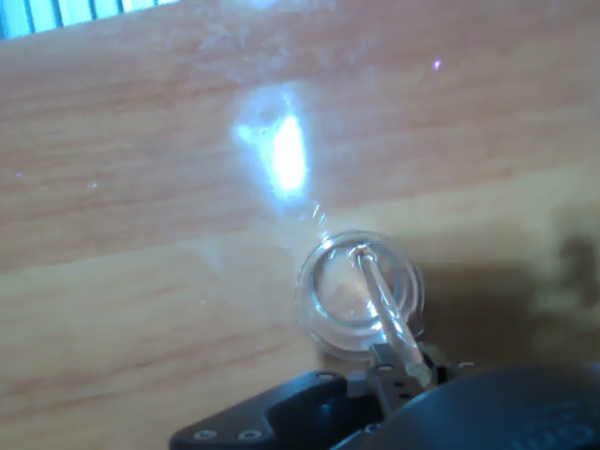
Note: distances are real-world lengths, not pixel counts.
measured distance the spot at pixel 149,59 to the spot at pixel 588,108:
12.1 inches.
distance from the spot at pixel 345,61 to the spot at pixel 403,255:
5.6 inches.
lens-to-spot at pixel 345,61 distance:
15.6 inches.
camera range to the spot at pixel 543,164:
15.4 inches.
